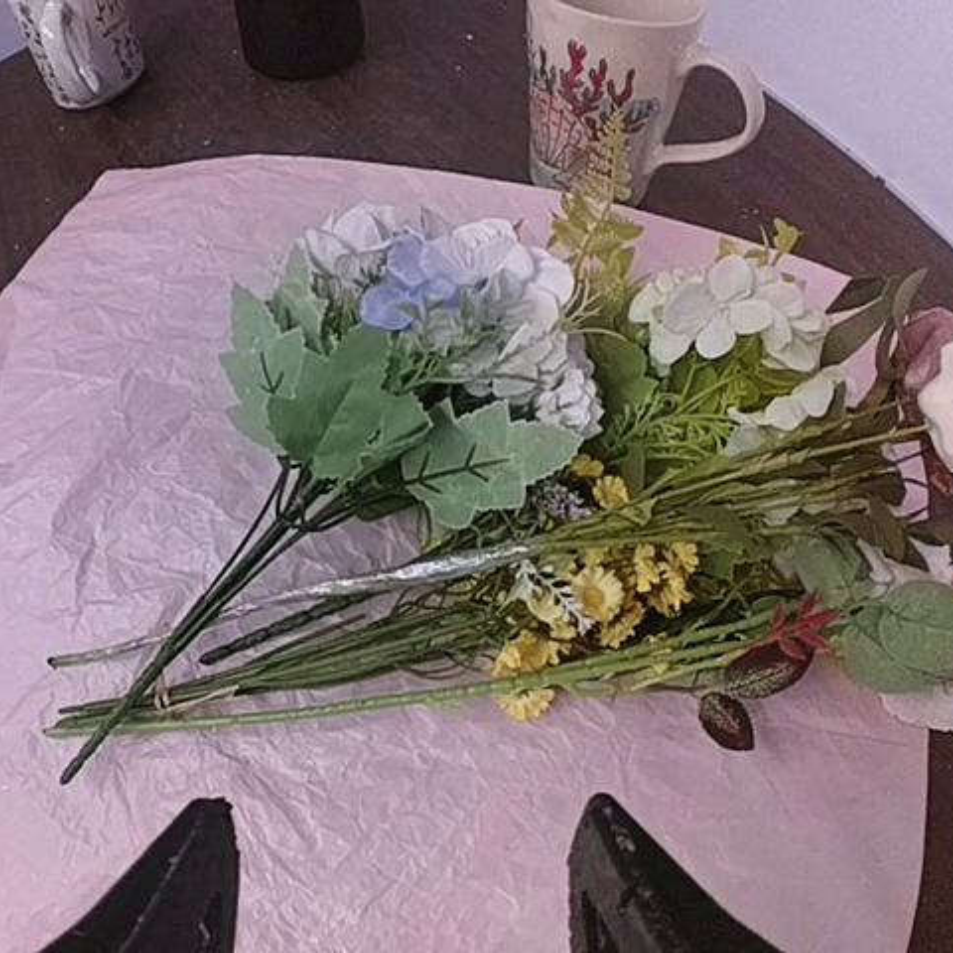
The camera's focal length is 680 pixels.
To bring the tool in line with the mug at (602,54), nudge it right.
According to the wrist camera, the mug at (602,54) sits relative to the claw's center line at 0.16 metres up.
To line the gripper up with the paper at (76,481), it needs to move 0.16 metres to the left.
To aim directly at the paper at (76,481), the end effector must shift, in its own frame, down.
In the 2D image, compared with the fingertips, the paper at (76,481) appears higher.
